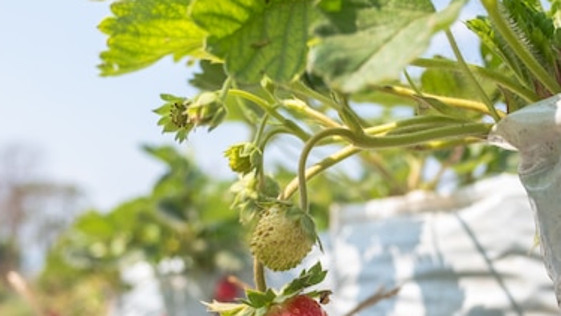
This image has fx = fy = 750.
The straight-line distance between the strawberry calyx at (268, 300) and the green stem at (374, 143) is 2.2 inches.
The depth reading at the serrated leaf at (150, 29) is 8.1 inches.
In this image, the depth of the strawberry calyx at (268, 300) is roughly 8.8 inches.
